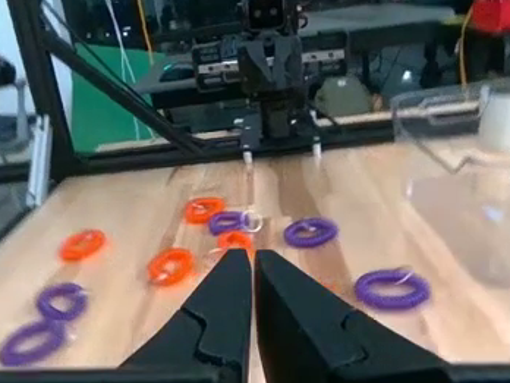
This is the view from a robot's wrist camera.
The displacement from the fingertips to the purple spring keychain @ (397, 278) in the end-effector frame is 15 centimeters right, 16 centimeters down and 26 centimeters forward.
